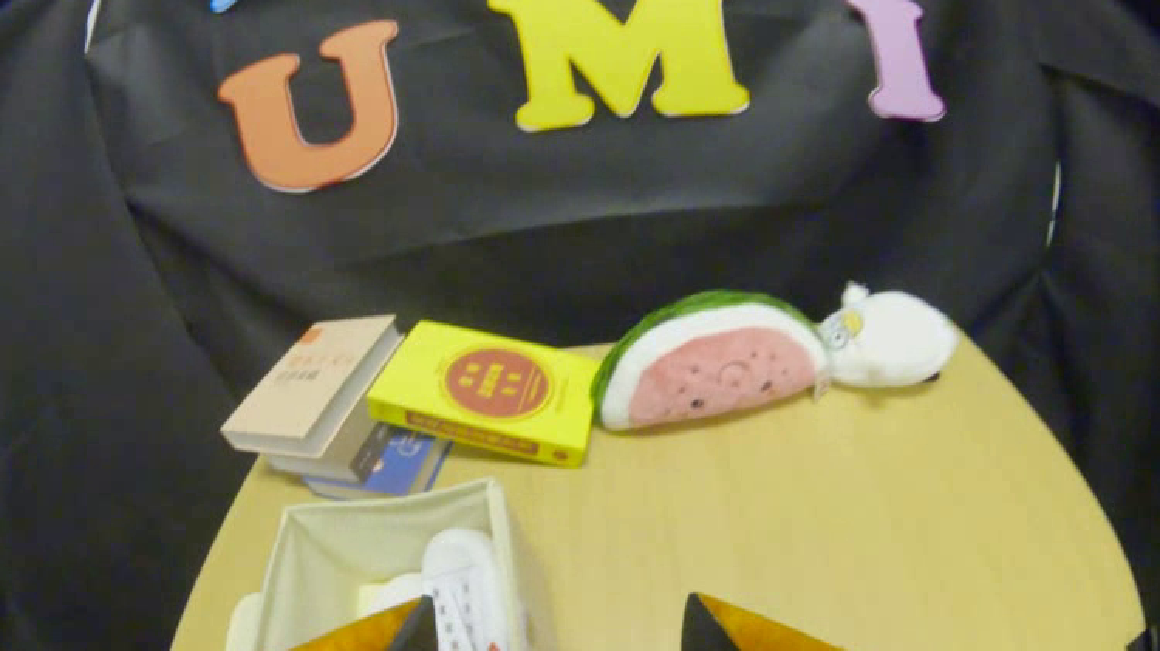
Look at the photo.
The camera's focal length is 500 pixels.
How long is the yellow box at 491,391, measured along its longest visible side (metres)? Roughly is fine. 0.26 m
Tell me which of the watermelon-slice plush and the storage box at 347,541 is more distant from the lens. the watermelon-slice plush
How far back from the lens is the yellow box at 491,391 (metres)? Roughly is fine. 0.58 m
